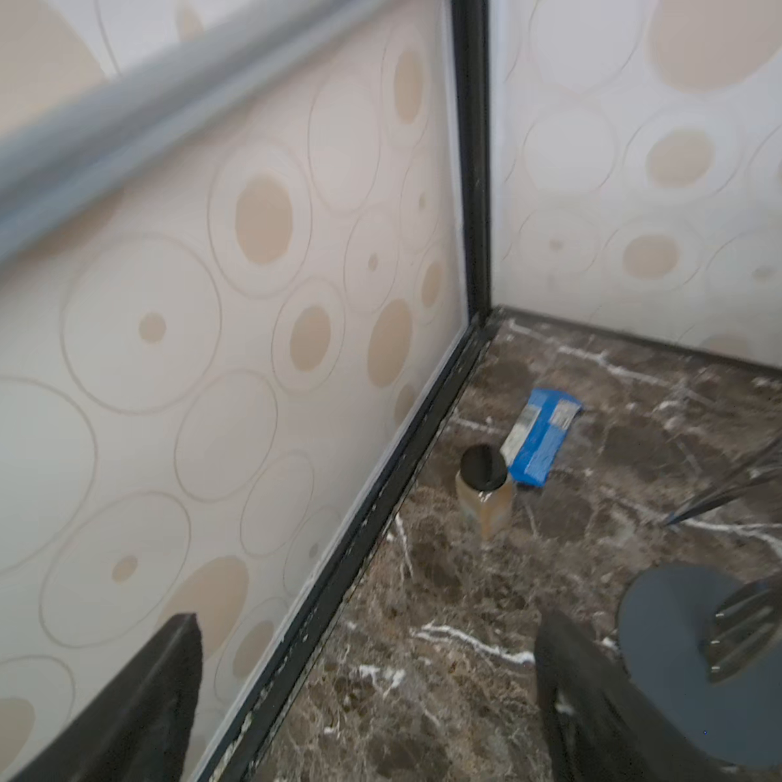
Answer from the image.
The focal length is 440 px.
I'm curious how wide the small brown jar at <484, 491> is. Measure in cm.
~5.2 centimeters
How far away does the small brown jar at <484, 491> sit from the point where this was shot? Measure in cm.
~40.0 centimeters
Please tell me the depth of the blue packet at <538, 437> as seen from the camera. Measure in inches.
~20.1 inches
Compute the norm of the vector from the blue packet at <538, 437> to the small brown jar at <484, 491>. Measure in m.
~0.148 meters
